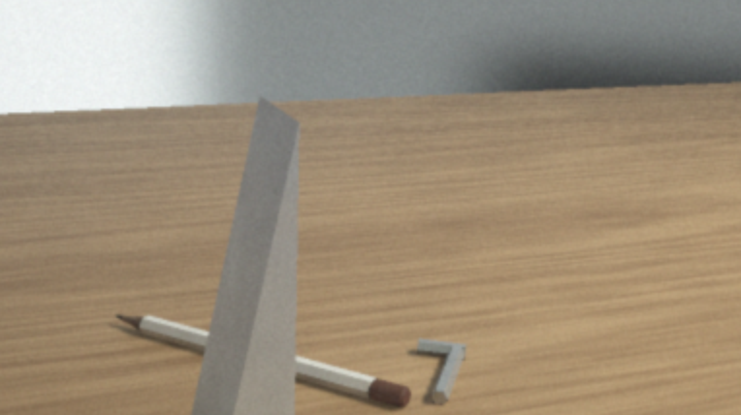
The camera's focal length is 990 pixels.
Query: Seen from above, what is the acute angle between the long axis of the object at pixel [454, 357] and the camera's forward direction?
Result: 12°
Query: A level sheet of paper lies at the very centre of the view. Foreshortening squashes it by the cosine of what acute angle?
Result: 75°
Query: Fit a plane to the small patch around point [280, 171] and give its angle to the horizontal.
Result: 79°
